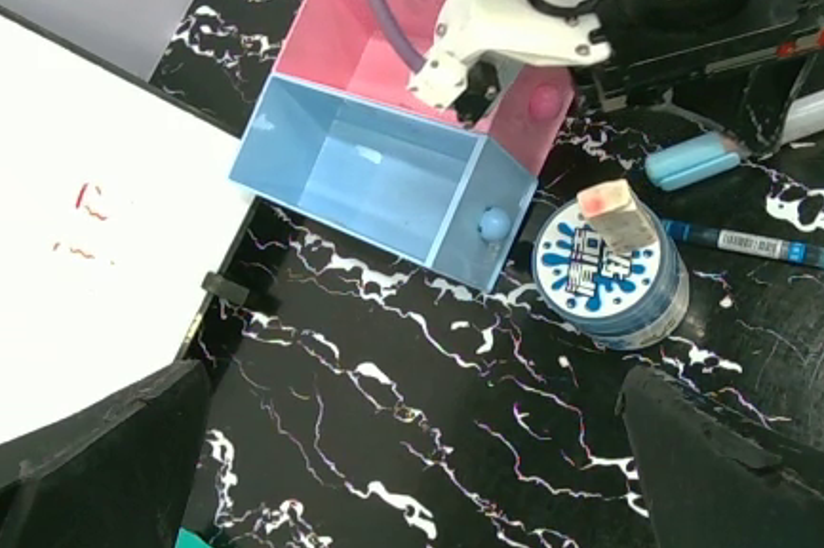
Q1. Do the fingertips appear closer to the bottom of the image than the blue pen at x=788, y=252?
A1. Yes

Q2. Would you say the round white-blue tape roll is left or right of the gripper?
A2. Right

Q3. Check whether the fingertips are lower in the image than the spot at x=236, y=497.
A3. No

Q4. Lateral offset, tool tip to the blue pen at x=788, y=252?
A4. 18.1 cm to the right

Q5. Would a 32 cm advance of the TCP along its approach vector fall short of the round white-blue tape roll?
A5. No

